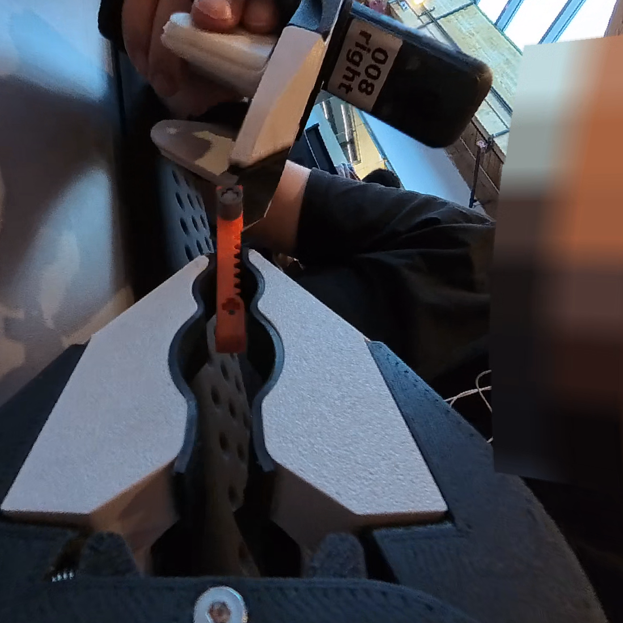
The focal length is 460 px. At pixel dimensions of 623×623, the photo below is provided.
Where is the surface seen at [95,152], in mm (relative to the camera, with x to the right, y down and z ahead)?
(-114, -84, 218)

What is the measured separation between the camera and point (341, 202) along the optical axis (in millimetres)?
481

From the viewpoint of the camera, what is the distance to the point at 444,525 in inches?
2.69

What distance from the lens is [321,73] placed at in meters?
0.243

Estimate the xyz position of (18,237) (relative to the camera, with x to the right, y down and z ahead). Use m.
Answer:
(-0.097, -0.025, 0.134)

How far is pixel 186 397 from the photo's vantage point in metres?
0.085

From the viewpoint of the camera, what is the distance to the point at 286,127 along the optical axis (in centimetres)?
14.9

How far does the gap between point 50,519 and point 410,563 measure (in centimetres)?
4.9

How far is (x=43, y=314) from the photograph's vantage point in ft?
0.443

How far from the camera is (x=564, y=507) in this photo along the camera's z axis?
0.351m

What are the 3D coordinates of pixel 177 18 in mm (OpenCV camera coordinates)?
(-50, -108, 156)

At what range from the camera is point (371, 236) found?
47.9 cm

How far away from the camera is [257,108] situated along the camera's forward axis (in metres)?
0.138
